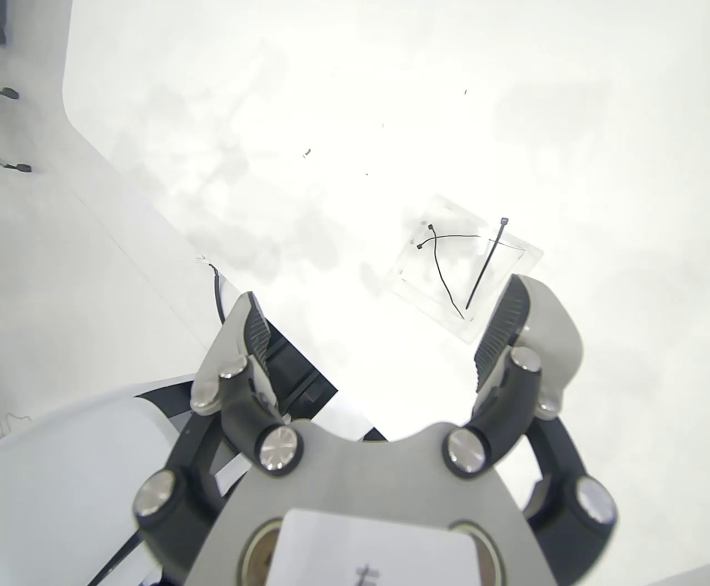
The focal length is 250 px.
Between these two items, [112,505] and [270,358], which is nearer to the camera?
[112,505]

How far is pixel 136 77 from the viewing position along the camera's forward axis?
0.350 m

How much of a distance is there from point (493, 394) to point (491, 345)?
2.2cm

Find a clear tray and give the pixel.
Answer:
(412, 276)

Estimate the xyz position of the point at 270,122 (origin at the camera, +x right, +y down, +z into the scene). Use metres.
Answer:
(-0.123, -0.177, 0.287)

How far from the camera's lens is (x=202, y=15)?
29.6 centimetres

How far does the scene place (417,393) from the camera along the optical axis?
0.276m

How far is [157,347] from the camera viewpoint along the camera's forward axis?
1605 millimetres

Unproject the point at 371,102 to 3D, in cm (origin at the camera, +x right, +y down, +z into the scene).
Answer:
(-0.5, -16.9, 24.2)

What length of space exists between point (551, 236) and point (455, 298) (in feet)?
0.315

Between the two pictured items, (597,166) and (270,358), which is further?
(270,358)

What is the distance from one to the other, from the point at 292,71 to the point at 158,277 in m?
1.745

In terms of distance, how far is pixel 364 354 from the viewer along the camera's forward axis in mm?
293

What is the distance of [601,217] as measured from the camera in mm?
194

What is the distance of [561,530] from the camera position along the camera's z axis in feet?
0.179

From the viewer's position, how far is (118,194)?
4.892 ft

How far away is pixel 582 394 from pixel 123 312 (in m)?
2.415

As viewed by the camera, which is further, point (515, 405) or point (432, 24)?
point (432, 24)

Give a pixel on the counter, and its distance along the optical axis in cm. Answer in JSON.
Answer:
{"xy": [277, 110], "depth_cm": 28.1}
